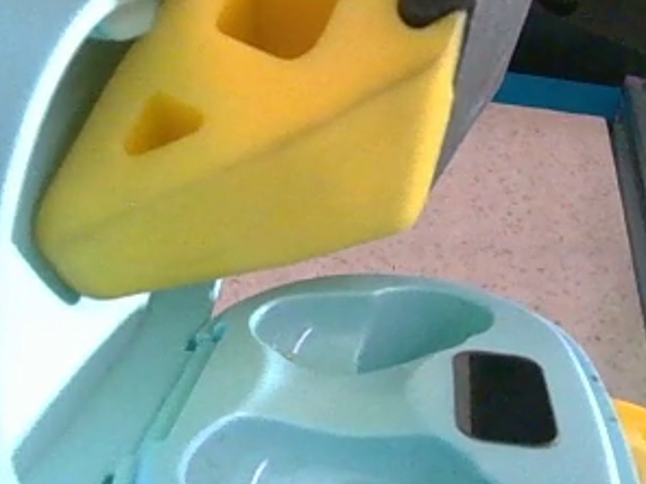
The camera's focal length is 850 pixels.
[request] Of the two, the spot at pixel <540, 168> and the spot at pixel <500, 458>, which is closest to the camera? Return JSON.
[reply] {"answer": "spot at pixel <500, 458>"}
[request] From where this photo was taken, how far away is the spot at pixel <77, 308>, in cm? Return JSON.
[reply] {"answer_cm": 7}
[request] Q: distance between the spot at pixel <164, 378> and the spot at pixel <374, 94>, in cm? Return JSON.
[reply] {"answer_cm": 3}
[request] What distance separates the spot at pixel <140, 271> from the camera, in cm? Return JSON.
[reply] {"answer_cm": 7}
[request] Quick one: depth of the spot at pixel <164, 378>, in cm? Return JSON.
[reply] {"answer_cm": 8}
